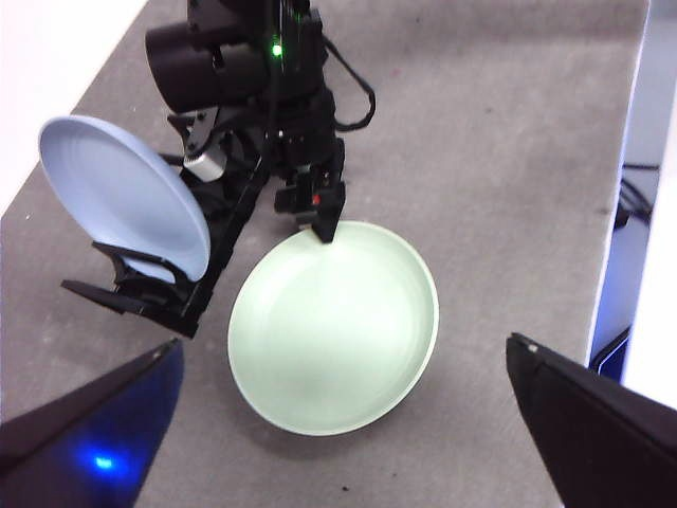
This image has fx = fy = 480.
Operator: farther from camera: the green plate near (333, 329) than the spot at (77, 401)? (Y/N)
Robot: Y
